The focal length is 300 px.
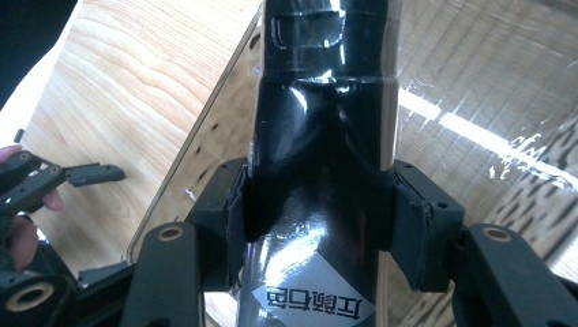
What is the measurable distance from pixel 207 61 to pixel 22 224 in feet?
0.648

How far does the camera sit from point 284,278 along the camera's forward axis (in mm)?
79

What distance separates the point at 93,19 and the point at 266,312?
342 millimetres

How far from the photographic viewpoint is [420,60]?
0.184 metres

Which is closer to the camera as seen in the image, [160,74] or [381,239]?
[381,239]

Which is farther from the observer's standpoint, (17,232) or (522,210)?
(17,232)

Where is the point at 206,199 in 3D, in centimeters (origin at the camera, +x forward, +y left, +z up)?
(7.4, 2.0, -0.9)

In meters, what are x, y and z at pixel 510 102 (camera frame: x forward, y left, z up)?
(0.167, -0.126, 0.034)

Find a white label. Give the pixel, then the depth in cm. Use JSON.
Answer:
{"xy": [314, 294], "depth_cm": 7.8}

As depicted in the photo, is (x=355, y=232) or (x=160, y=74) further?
(x=160, y=74)

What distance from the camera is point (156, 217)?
0.171 metres

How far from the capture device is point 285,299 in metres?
0.079

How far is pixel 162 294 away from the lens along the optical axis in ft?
0.165

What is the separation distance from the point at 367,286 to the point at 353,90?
0.170ft

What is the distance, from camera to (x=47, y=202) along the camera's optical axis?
222mm

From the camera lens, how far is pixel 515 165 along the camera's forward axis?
16.6 cm

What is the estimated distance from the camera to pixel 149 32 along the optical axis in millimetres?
268

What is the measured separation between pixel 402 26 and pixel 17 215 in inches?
12.39
